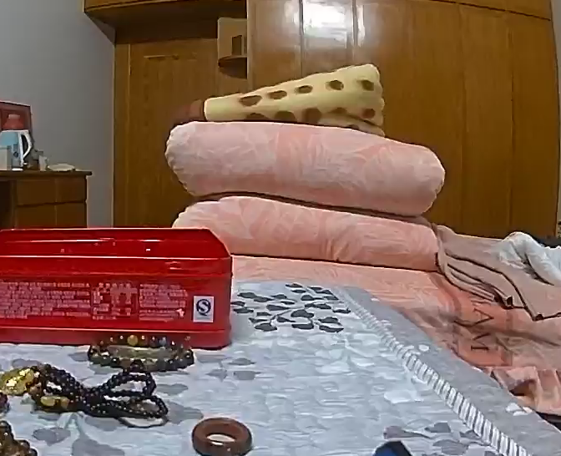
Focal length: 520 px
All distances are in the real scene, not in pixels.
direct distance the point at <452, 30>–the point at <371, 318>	348 centimetres.
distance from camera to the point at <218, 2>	368 centimetres.
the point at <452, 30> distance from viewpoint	338 centimetres.
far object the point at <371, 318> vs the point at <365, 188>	The point at <365, 188>.
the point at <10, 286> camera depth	34 centimetres.
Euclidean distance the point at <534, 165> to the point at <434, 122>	80 centimetres.
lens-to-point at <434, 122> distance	346 centimetres.
